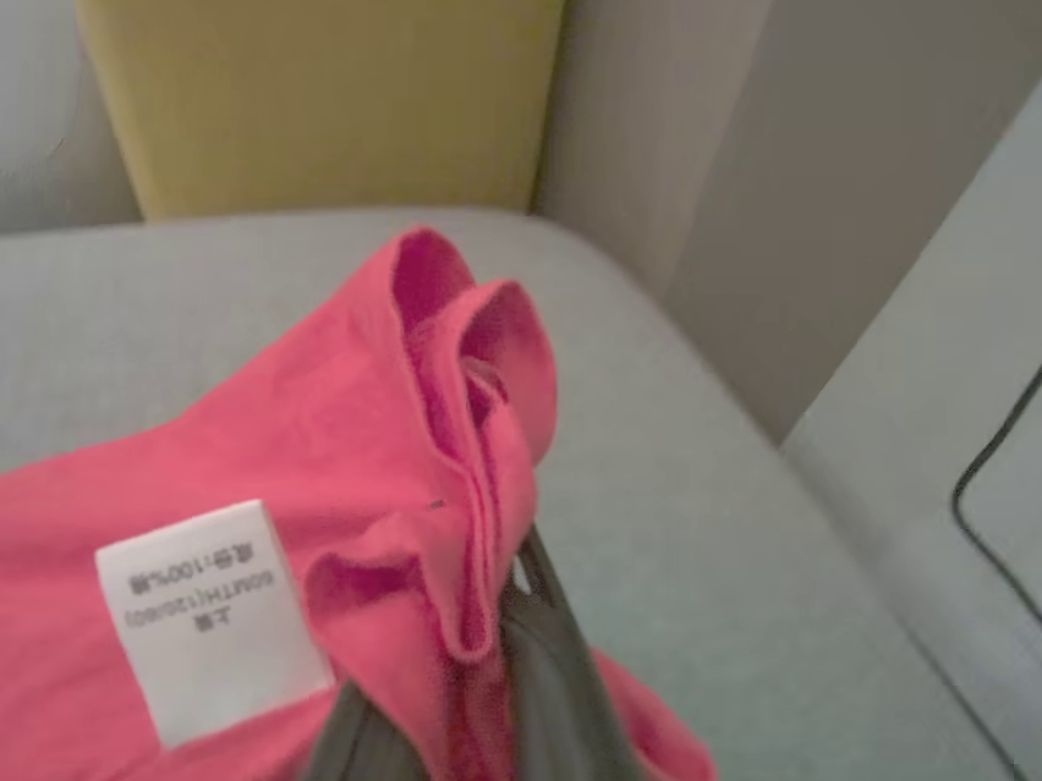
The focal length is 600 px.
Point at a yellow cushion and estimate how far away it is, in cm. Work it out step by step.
Location: (305, 93)
Edges: (105, 100), (546, 100)
Size in pixels = 546 - 105 = 441 px
Actual size ≈ 29.8 cm
Distance from the camera = focal length × actual size / size in pixels = 600 × 29.8 / 441 = 40.5 cm
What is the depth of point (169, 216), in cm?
43.3
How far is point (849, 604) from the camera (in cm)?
21.7
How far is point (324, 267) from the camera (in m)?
0.319
